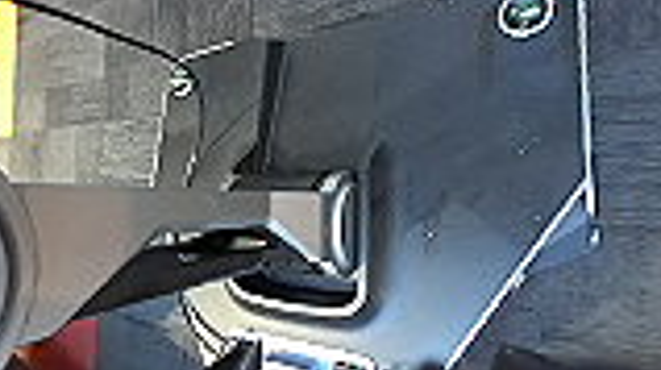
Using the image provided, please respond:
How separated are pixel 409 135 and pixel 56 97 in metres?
1.432

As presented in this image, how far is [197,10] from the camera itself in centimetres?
100.7

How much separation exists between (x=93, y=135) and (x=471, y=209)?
126.5cm

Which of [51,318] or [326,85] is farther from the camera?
[326,85]

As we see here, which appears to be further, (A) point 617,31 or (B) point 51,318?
(A) point 617,31

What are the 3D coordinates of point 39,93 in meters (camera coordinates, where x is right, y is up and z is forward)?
(-1.135, 0.358, 1.358)

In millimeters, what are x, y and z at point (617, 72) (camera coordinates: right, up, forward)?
(467, 183, 609)

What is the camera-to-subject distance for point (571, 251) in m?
0.435

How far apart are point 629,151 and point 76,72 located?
1565 mm

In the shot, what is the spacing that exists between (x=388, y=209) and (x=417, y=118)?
0.397ft

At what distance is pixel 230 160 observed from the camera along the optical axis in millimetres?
582

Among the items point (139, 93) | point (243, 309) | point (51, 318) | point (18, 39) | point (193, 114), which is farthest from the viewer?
point (18, 39)

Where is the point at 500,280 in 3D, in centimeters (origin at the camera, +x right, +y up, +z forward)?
(18.1, -10.2, 39.4)

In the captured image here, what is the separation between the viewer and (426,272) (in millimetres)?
428

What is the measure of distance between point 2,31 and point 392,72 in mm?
1758

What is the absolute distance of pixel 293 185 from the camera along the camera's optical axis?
0.431 m

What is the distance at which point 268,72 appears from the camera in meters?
0.591

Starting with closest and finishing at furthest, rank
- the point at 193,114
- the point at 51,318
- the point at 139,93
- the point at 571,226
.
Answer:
the point at 51,318 → the point at 571,226 → the point at 193,114 → the point at 139,93

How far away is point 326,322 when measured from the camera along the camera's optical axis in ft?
1.540

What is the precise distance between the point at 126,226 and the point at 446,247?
1.103 feet

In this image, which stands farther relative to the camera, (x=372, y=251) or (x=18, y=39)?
(x=18, y=39)

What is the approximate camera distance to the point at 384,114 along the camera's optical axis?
0.482m

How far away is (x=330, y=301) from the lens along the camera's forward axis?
470 millimetres
